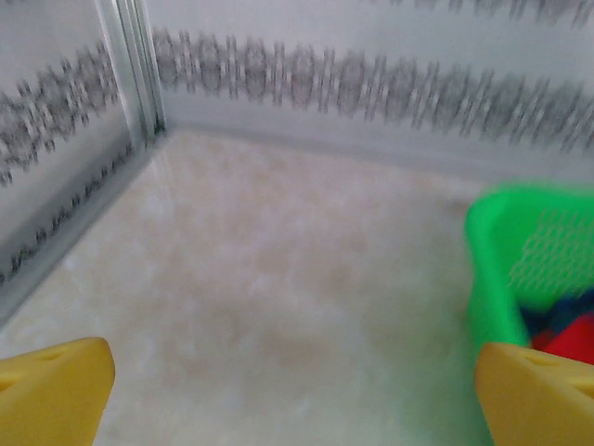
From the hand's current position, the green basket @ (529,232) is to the right.
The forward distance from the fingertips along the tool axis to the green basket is 0.179m.
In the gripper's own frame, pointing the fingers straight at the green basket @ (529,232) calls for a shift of 0.181m to the right and 0.054m down.
